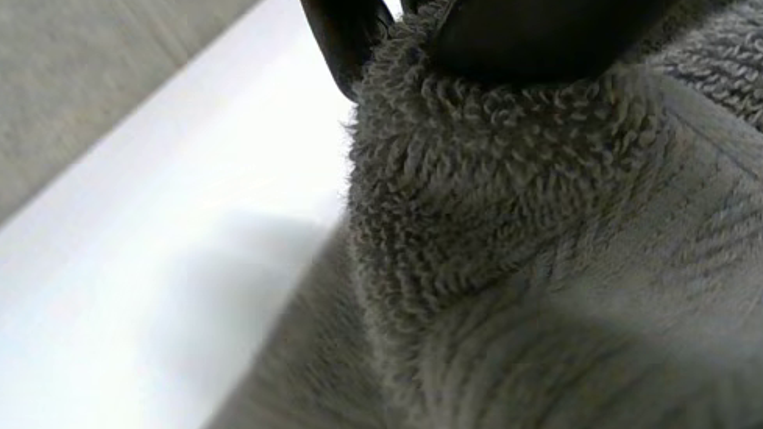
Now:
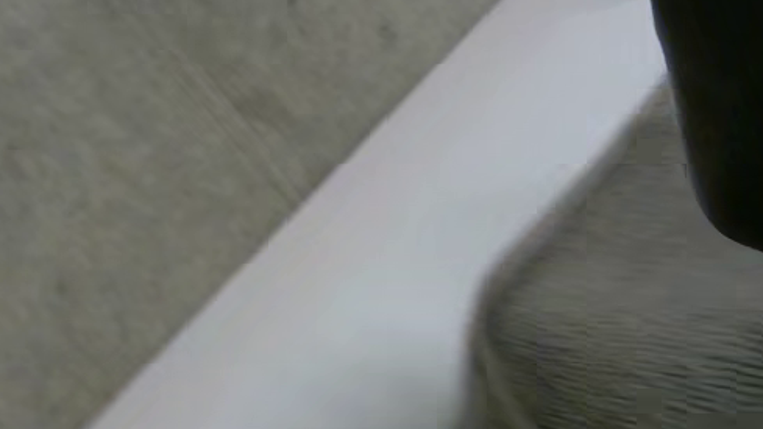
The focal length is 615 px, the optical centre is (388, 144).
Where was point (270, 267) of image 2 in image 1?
[149, 122]
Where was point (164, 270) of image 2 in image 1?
[24, 122]
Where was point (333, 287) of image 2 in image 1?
[215, 132]
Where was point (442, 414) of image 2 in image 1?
[323, 230]
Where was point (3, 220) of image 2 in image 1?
out of view
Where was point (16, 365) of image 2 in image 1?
out of view
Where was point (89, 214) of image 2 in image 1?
out of view
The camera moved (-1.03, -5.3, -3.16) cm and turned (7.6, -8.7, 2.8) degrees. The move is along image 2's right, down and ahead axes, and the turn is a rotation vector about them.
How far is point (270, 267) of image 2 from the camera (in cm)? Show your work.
In image 1: (149, 122)
Lens distortion: small
With the camera's turn undone = (149, 122) rotated by (-7.6, 8.7, -2.8) degrees = (252, 212)
Parallax in y = 212 - 267 = -55 px
Pixels from centre = 212 - 144 = 68 px
Depth = (focal length × move down - pixels from centre × move ahead) / parallax = (615 × (-5.3) - 68 × (-3.16)) / (-55) = (-3259.5 - (-214.88)) / (-55) = -3044.62 / (-55) = 55.4 cm
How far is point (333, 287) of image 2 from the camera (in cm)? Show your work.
In image 1: (215, 132)
Lens distortion: small
With the camera's turn undone = (215, 132) rotated by (-7.6, 8.7, -2.8) degrees = (313, 219)
Parallax in y = 219 - 287 = -68 px
Pixels from centre = 219 - 144 = 75 px
Depth = (focal length × move down - pixels from centre × move ahead) / parallax = (615 × (-5.3) - 75 × (-3.16)) / (-68) = (-3259.5 - (-237)) / (-68) = -3022.5 / (-68) = 44.4 cm
